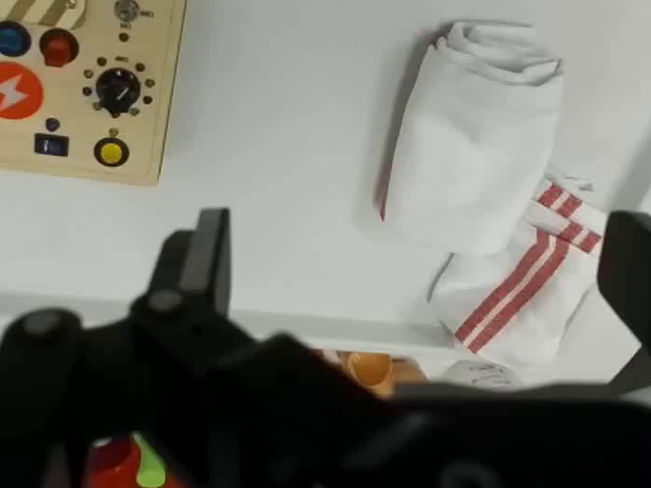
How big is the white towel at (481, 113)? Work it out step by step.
Physical size ≈ 17.4 cm
Edges: (447, 250), (504, 23)
Size in pixels = sqrt((504 - 447)^2 + (250 - 23)^2) = 234 px
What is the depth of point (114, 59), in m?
0.421
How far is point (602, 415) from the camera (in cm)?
9.3
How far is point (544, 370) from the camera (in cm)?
66.4
